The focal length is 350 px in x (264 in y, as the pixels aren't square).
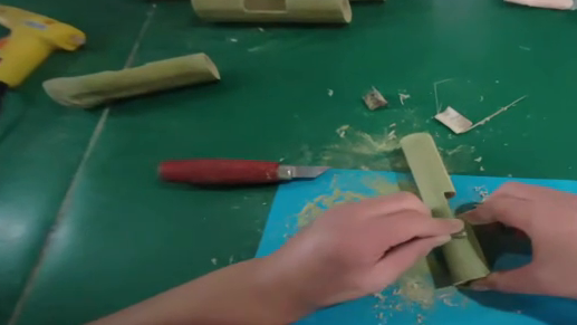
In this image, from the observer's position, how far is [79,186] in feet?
1.376

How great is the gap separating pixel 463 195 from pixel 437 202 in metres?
0.039

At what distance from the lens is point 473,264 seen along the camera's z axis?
8.02 inches

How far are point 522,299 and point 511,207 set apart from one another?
0.097 metres

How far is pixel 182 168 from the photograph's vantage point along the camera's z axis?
359mm

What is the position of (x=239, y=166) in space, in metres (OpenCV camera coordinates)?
(-0.035, 0.007, 0.340)

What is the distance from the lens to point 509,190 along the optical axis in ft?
0.676

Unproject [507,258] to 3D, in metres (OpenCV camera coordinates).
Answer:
(0.149, 0.089, 0.216)

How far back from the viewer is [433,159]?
0.896 ft

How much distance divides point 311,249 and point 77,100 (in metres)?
0.330

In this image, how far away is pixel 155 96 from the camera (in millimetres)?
461

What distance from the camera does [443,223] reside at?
0.213 metres

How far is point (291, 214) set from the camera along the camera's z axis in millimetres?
316

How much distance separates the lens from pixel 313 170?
0.324m

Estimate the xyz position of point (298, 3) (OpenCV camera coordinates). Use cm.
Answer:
(1.9, -20.3, 42.9)
